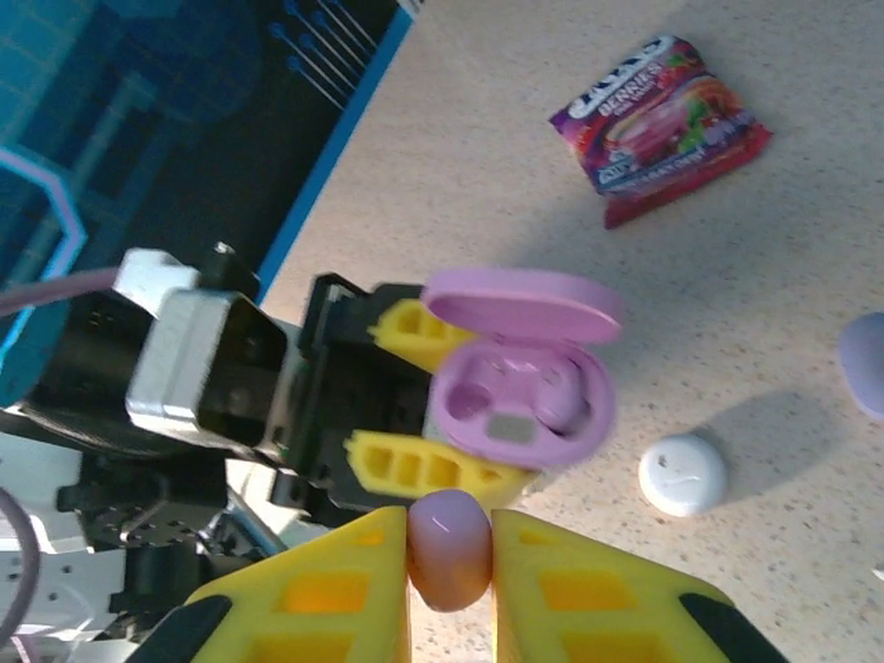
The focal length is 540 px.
If each had a box made to fit it snugly and you swapped their boxes, which would not fit in its new box, the lilac charging case at (535, 318) or the lilac earbud at (560, 406)?
The lilac charging case.
Standing equally far from each, which of the lilac earbud at (560, 406) or the lilac charging case at (535, 318) would call for the longer focal length to fill the shot?
The lilac earbud.
